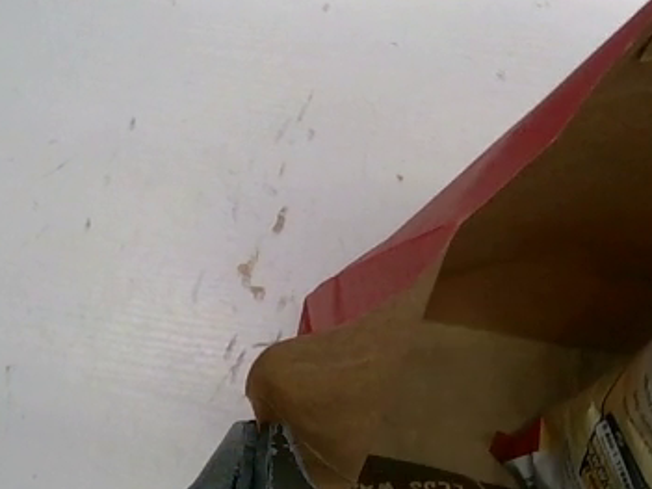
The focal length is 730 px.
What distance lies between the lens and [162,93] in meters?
0.42

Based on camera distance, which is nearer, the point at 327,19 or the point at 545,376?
the point at 545,376

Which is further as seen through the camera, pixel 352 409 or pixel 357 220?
pixel 357 220

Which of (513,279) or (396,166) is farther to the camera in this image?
(396,166)

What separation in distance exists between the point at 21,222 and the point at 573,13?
32.9 cm

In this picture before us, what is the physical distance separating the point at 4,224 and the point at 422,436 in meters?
0.26

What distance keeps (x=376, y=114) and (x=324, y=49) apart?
0.05 meters

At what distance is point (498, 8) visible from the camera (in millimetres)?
421

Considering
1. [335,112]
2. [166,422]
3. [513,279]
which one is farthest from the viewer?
[335,112]

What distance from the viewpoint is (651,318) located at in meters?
0.34

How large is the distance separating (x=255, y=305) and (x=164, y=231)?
6.6 cm

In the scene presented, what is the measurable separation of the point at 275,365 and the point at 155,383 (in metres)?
0.25

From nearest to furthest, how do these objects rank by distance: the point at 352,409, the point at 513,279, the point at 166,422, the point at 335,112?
the point at 352,409, the point at 513,279, the point at 166,422, the point at 335,112

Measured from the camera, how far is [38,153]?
16.14 inches

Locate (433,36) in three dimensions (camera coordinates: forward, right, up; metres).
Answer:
(0.418, 0.060, 0.115)

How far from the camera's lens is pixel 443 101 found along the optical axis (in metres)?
0.41

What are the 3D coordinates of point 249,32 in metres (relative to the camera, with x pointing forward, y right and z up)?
(0.423, -0.044, 0.120)

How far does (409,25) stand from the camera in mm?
420

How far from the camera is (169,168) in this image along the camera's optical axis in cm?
40.5

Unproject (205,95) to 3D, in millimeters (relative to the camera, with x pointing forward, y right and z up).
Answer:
(415, -68, 83)

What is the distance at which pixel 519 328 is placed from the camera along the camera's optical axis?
371mm

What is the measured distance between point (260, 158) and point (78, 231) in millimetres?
108

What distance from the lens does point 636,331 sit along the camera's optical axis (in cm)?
35.4
